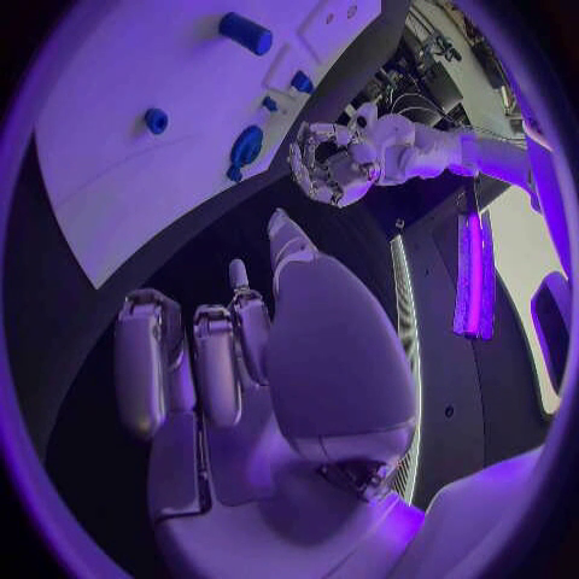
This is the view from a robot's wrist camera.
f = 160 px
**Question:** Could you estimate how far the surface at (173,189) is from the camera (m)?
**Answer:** 0.148 m

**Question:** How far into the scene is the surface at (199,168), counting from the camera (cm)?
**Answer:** 16.5 cm

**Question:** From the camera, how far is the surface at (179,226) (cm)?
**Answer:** 23.5 cm

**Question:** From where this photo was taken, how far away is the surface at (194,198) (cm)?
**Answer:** 20.1 cm

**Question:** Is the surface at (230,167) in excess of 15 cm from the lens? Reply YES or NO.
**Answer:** YES

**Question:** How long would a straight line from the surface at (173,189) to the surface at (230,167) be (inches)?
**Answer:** 4.3 in

